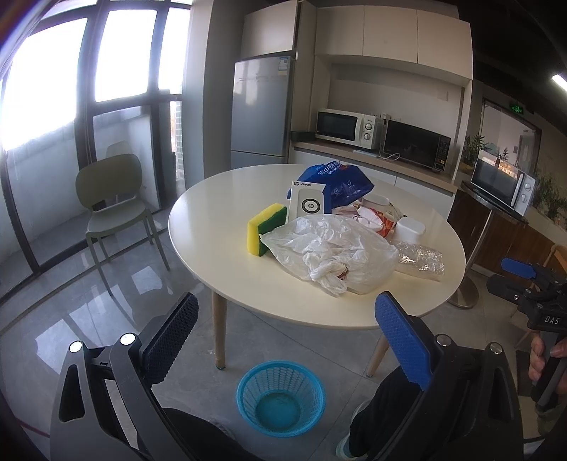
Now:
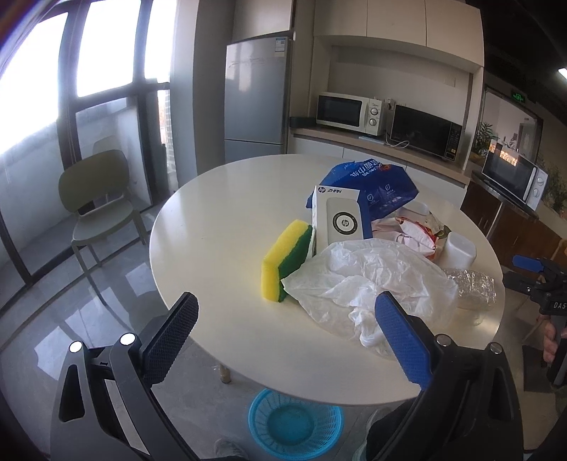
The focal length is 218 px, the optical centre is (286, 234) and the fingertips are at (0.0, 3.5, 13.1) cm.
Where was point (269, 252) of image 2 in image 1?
[253, 218]
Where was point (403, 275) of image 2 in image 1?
[343, 234]
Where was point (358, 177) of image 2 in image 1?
[325, 175]
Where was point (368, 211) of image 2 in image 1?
[330, 199]
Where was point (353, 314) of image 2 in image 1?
[305, 256]
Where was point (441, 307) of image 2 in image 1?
[377, 260]
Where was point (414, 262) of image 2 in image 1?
[357, 229]
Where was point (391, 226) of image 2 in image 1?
[350, 211]
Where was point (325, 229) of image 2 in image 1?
[295, 209]
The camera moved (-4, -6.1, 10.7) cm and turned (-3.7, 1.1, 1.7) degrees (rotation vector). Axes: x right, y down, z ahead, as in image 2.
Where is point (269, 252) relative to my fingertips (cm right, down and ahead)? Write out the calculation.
Match in image 1: (253, 218)
Lens distortion: small
With the camera's turn undone = (253, 218) rotated by (3.7, -1.1, -1.7) degrees = (248, 205)
Disparity in y = 205 − 252 = -47 px
Pixels from centre = 205 − 234 = -29 px
Depth = (focal length × move down − pixels from centre × move ahead) / disparity = (218 × (-6.1) − (-29) × 10.7) / (-47) = (-1329.8 − (-310.3)) / (-47) = -1019.5 / (-47) = 21.7 cm
Right of the camera = (x − centre x) × depth / focal length = (269 − 286) × 21.7 / 218 = -1.7 cm
Down from the camera = (y − centre y) × depth / focal length = (252 − 234) × 21.7 / 218 = 1.8 cm
Offset = (right, down, depth) − fingertips = (-1.7, 1.8, 21.7) − (0.0, 3.5, 13.1) = (-1.7, -1.7, 8.6) cm
Would closing now pinch that exact spot? no
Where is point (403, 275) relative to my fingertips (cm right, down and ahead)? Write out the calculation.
Match in image 1: (343, 234)
Lens distortion: too large to triangulate
Estimated depth ≈ 18.7 cm
Right of the camera ≈ 11.3 cm
Down from the camera ≈ 4.0 cm
Offset = (right, down, depth) − fingertips = (11.3, 4.0, 18.7) − (0.0, 3.5, 13.1) = (11.3, 0.5, 5.6) cm
Would closing now pinch that exact spot? no
